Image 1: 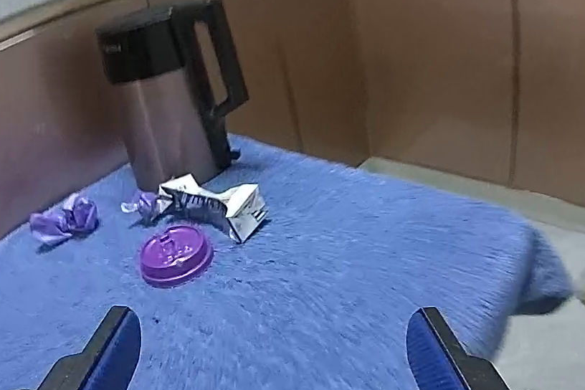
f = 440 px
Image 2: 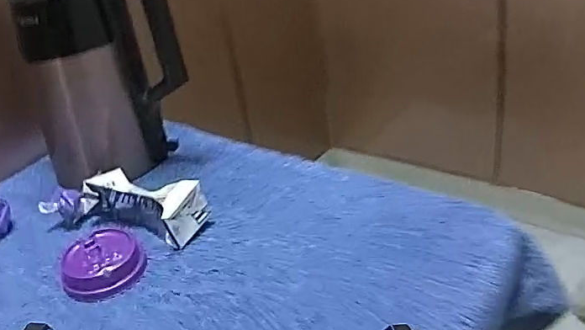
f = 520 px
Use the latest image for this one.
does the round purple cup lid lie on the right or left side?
left
